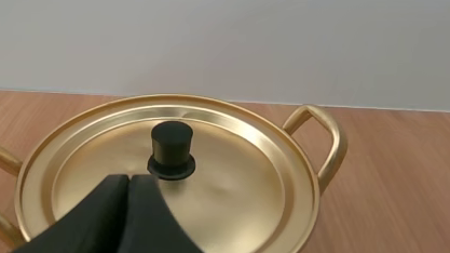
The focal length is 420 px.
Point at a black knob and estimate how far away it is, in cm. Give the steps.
Pixel: (172, 149)
Edges: (171, 121), (171, 180)
Size in the image = 180 - 121 = 59 px
Physical size ≈ 3.2 cm
Distance = focal length * physical size / size in the image = 420 * 3.2 / 59 = 22.8 cm
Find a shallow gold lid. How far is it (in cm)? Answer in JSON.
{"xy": [256, 189], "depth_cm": 23.4}
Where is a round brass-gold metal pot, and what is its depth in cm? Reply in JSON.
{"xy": [64, 178], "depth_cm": 24.2}
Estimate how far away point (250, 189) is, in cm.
23.2
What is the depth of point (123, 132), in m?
0.28
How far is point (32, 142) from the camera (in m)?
0.38
